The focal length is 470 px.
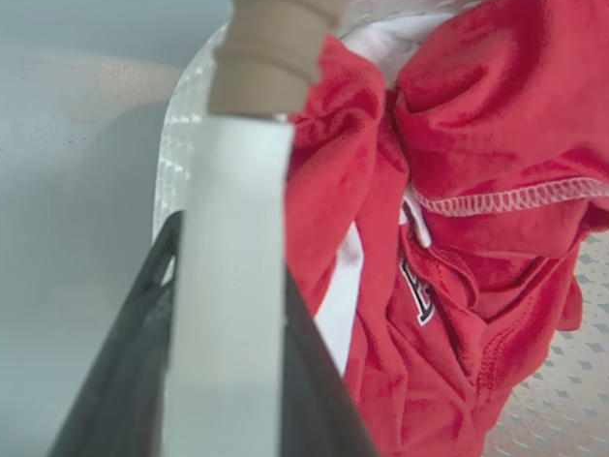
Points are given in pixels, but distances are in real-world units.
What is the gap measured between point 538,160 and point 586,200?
2.8 centimetres

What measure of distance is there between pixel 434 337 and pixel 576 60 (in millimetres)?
105

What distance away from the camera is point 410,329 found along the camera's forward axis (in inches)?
7.64

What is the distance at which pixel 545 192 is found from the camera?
0.168 metres

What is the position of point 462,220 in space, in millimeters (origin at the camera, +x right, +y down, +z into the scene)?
(53, -3, 177)

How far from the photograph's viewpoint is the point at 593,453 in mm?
240

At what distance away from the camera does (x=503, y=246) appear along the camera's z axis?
180 millimetres

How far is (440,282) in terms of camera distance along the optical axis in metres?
0.188

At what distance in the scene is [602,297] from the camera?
26.0 centimetres

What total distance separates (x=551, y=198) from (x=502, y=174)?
0.070 ft

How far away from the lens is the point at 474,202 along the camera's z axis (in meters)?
0.169

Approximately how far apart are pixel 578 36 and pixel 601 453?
0.617 ft

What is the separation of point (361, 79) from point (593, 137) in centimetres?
7.4

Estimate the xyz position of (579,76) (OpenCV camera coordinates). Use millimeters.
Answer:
(80, -45, 153)

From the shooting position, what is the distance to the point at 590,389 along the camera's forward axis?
256 millimetres

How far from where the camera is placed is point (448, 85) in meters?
0.156

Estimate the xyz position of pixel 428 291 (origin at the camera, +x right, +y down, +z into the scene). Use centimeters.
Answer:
(4.6, 2.4, 19.3)
